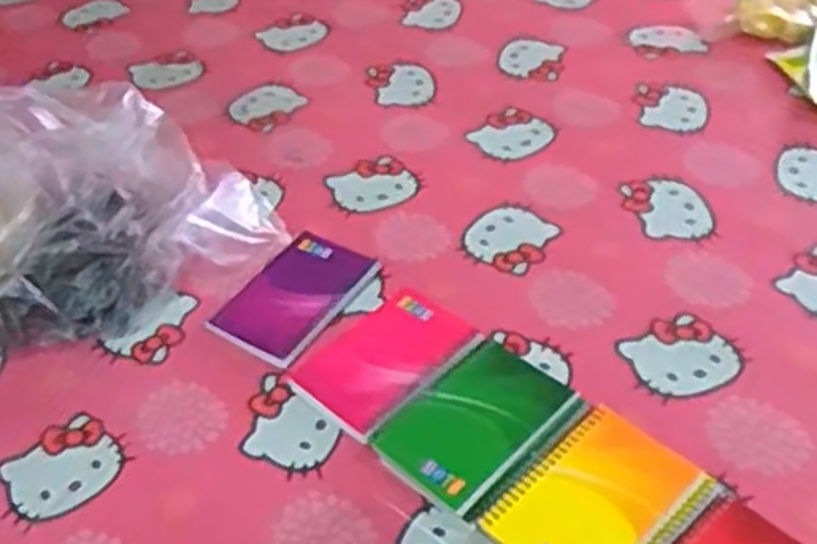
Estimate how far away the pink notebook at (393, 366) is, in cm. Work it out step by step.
Edge pixels: (321, 409), (438, 306)
Physical size ≈ 11.8 cm
Size in pixels = sqrt((438 - 321)^2 + (409 - 306)^2) = 156 px
Focal length ≈ 960 px
Depth = focal length * physical size / size in pixels = 960 * 11.8 / 156 = 72.6 cm
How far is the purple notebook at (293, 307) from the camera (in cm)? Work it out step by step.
Edge pixels: (342, 246), (243, 349)
Physical size ≈ 11.7 cm
Size in pixels = sqrt((342 - 243)^2 + (349 - 246)^2) = 143 px
Depth = focal length * physical size / size in pixels = 960 * 11.7 / 143 = 78.5 cm
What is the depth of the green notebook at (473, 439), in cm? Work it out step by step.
Edge pixels: (406, 482), (531, 363)
Physical size ≈ 12.1 cm
Size in pixels = sqrt((531 - 406)^2 + (482 - 363)^2) = 173 px
Depth = focal length * physical size / size in pixels = 960 * 12.1 / 173 = 67.1 cm
